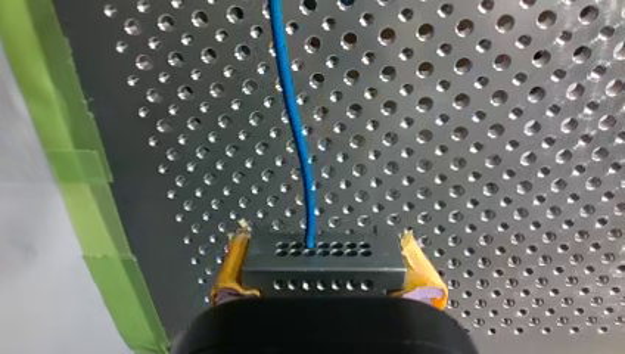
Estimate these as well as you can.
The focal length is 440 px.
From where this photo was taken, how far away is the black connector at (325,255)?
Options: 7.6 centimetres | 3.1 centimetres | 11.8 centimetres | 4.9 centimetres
11.8 centimetres

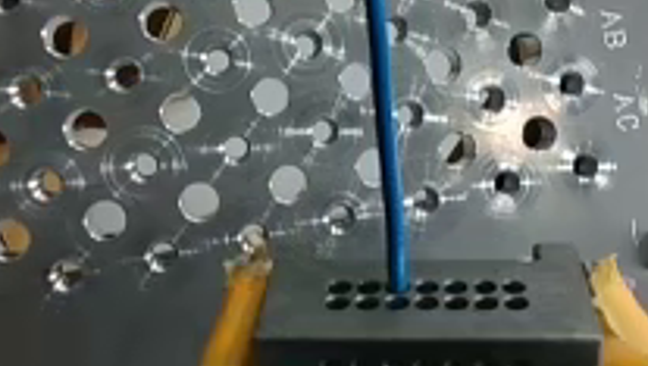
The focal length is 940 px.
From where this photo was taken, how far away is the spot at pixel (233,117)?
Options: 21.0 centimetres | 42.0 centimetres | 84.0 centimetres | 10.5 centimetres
21.0 centimetres

